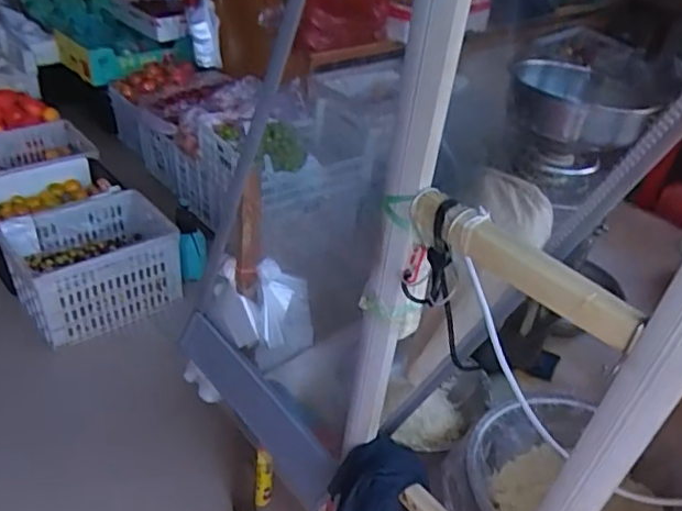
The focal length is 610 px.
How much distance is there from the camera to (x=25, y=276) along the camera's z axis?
1879 mm

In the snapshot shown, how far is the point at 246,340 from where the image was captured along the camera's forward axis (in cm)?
115.5

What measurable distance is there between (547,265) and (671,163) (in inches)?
63.17

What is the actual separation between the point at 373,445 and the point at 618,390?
18.52 inches

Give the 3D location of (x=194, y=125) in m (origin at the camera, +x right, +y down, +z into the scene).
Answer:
(-0.602, -0.511, 2.579)

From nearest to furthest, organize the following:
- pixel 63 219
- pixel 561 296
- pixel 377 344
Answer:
pixel 561 296 < pixel 377 344 < pixel 63 219

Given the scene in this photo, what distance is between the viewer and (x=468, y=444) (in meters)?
1.076

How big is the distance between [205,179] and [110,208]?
17.25 inches

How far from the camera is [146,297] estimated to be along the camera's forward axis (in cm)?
215.0

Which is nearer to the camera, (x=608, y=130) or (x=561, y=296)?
(x=561, y=296)

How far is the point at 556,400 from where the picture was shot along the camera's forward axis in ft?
3.903

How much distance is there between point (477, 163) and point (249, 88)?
5.234 ft

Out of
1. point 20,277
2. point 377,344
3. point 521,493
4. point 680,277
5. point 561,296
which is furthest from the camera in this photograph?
point 20,277

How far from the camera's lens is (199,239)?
2.193m

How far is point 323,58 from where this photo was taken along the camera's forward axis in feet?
8.695

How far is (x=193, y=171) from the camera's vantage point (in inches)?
102.52

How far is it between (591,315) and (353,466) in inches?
19.96

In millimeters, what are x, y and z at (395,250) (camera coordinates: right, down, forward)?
(63, -3, 740)

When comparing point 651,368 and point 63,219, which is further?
point 63,219

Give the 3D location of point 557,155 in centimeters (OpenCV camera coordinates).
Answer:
(37.6, -16.7, 112.5)

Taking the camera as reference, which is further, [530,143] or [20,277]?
[20,277]

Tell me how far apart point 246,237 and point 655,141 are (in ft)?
2.216

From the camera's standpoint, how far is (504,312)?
77.2 cm
